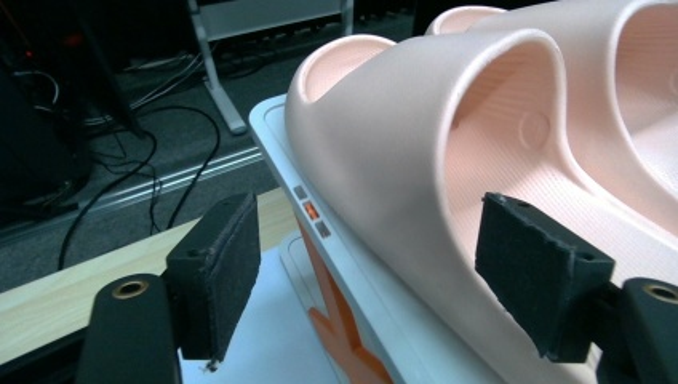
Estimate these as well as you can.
the spot at (5, 258) distance from the spot at (336, 69) (m): 1.43
the spot at (130, 16) camera range (m): 1.77
camera range gap the spot at (117, 16) over the spot at (5, 258) (m): 0.64
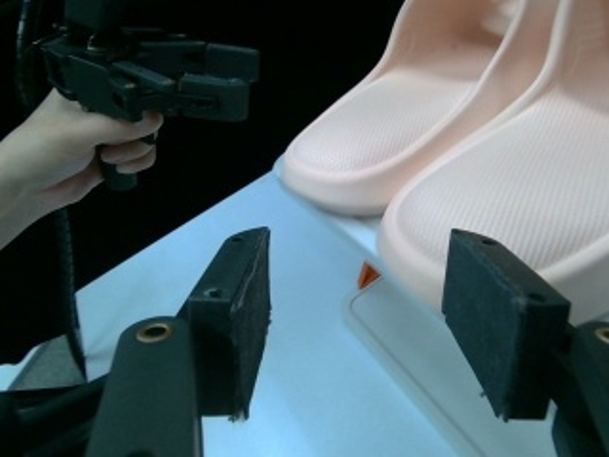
the spot at (12, 284) distance from the spot at (128, 113) (m): 1.23
the spot at (128, 113) camera range (m): 0.25
camera range gap the spot at (12, 284) over the spot at (273, 351) (m): 0.82
